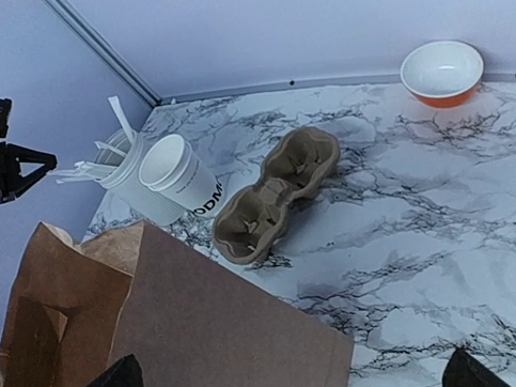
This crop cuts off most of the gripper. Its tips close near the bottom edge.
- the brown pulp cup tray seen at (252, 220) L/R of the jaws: left
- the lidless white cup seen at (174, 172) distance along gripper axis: 39.3 centimeters
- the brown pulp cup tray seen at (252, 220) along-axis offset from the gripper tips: 39.4 centimeters
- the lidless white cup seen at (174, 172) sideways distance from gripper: left 15.9 centimeters
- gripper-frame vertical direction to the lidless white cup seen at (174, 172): down
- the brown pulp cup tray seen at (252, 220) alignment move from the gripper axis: left 5.3 centimeters, then down 17.7 centimeters
